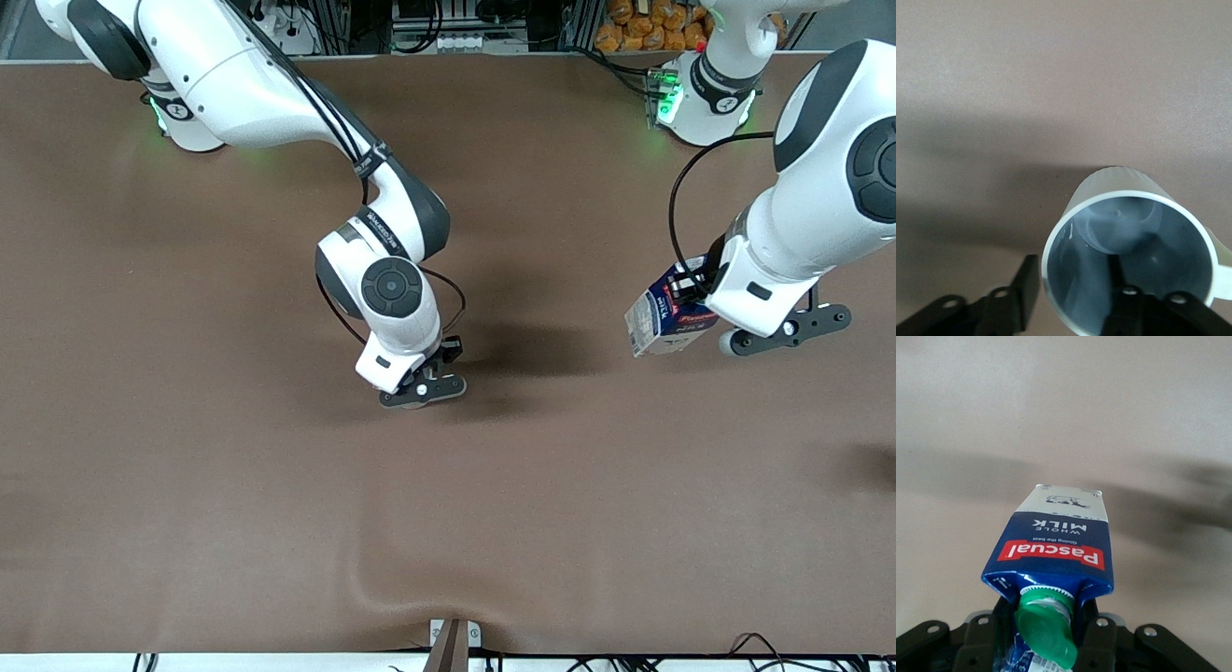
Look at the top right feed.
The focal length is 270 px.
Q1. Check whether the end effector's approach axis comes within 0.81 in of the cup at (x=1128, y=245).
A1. No.

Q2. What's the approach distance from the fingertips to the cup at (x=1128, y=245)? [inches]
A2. 2 in.

